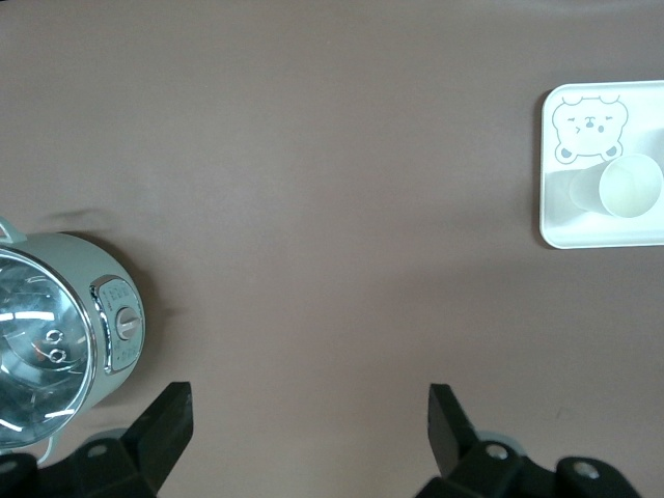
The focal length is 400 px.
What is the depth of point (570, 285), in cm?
57.4
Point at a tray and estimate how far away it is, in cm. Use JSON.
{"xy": [596, 123], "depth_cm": 54.5}
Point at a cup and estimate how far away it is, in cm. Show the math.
Position in the image: (620, 187)
Edge pixels: (608, 161), (627, 217)
Span in the image = √((627 - 608)² + (217 - 161)²) = 59 px
Real span ≈ 7.1 cm
Depth = focal length × real span / span in the image = 400 × 7.1 / 59 = 48.1 cm
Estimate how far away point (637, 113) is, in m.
0.544
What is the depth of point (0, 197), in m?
0.567
